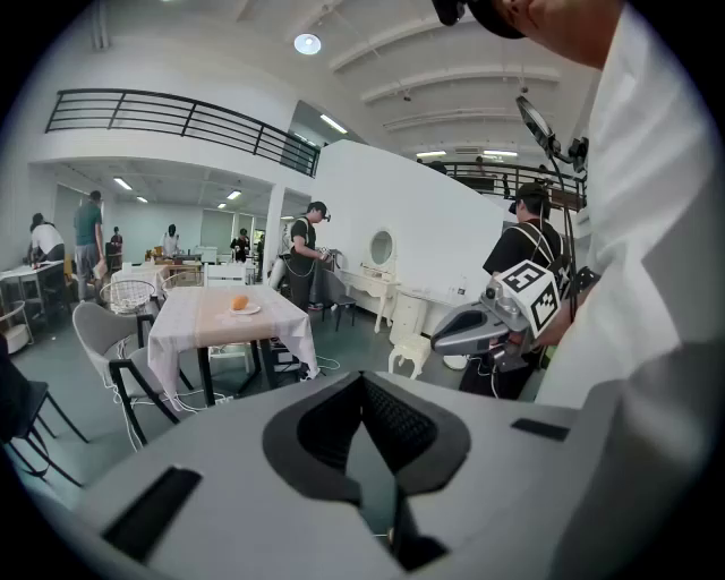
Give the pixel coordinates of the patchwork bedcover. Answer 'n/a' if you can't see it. n/a
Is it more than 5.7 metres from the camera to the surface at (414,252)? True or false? False.
